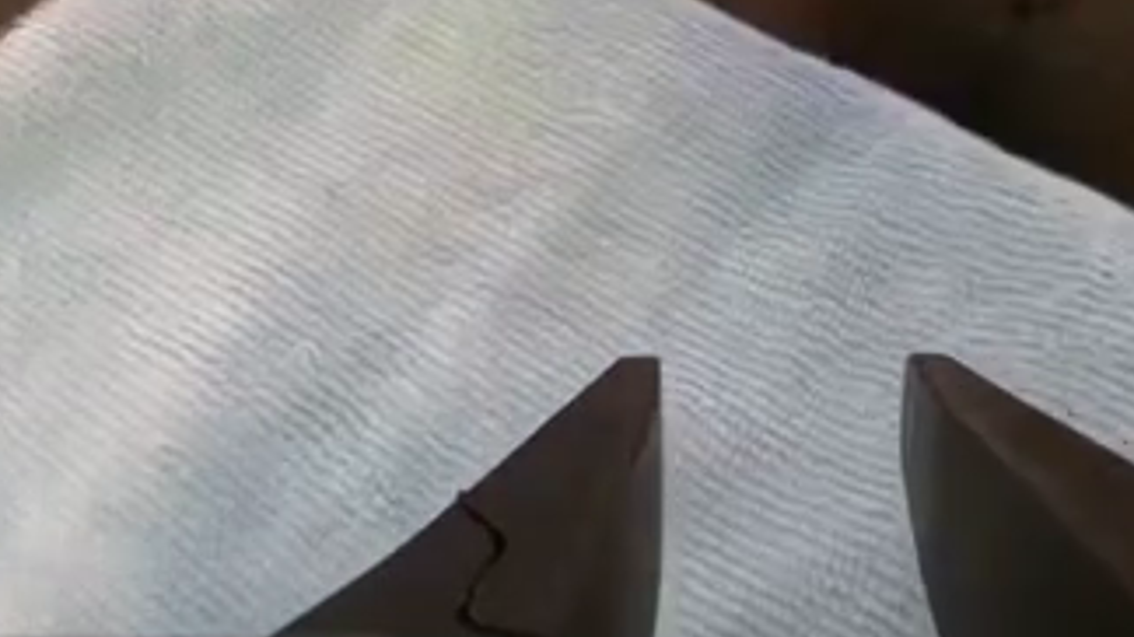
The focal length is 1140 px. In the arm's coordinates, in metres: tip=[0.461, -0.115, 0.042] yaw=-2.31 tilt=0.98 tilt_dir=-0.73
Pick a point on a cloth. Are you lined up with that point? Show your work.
Cloth: pixel (369, 166)
Where the gripper would land, going straight down: (773, 556)
Offset right in the image ~ -0.061 m
Offset up in the image ~ 0.064 m
Image right, in the arm's axes = (cos(yaw), sin(yaw)) = (cos(-2.31), sin(-2.31)) = (-0.674, -0.739)
Image up, in the arm's axes = (-sin(yaw), cos(yaw)) = (0.739, -0.674)
Move = offset right * image right + offset up * image up = -0.061 * (-0.674, -0.739) + 0.064 * (0.739, -0.674) = (0.088, 0.002) m
Goal = tip + move = (0.461, -0.115) + (0.088, 0.002) = (0.549, -0.113) m
Distance to move = sqrt(0.088**2 + 0.002**2) = 0.088 m
Lined up (within 0.02 m)? 0.088 >= 0.02, so no
